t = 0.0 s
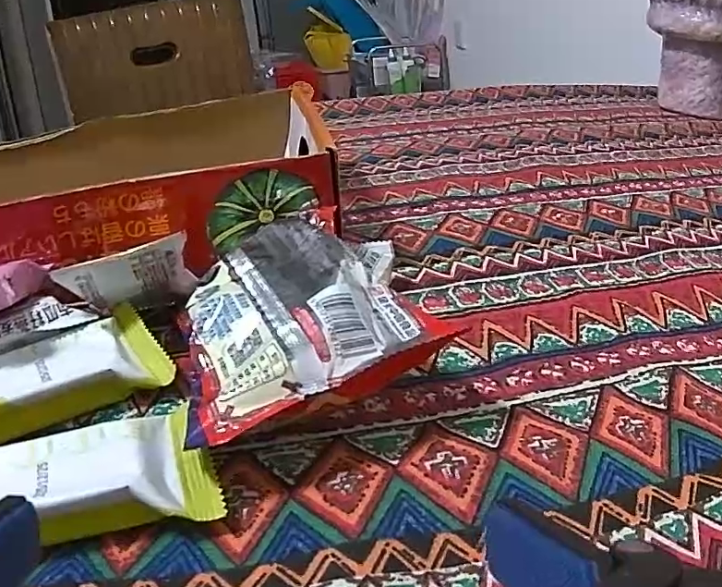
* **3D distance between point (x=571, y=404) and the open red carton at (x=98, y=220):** 24 cm
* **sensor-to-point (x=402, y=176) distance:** 54 cm
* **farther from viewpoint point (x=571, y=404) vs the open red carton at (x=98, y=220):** the open red carton at (x=98, y=220)
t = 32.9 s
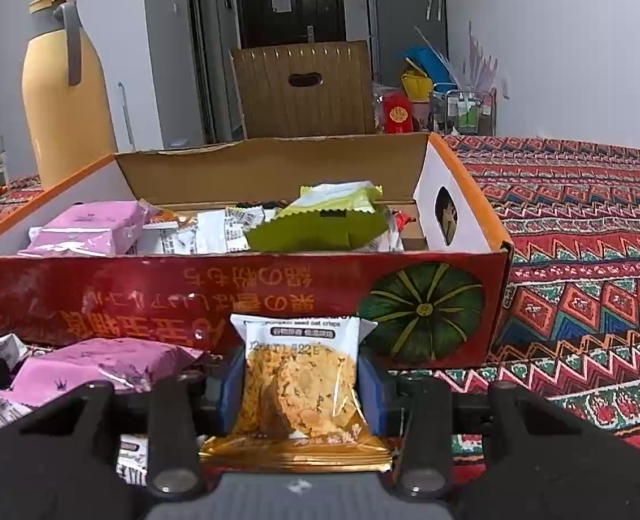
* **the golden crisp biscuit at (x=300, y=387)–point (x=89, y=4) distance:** 314 cm
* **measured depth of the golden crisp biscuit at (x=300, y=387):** 13 cm
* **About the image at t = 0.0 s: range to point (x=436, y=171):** 54 cm
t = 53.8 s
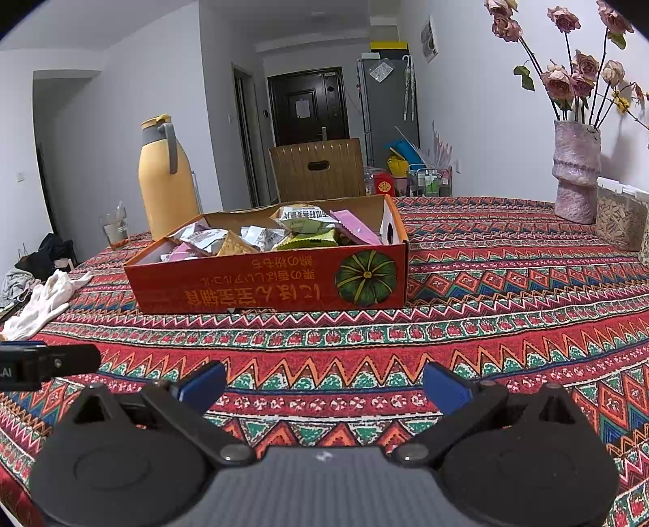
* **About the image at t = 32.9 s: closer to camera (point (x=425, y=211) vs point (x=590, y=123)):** point (x=425, y=211)
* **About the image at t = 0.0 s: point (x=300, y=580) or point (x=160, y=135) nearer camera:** point (x=300, y=580)
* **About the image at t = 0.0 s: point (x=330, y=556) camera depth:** 19 cm
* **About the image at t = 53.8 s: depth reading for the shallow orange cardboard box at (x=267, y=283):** 30 cm
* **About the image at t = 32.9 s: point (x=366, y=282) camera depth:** 18 cm
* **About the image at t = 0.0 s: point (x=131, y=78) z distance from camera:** 124 cm
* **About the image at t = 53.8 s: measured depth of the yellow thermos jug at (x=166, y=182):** 60 cm
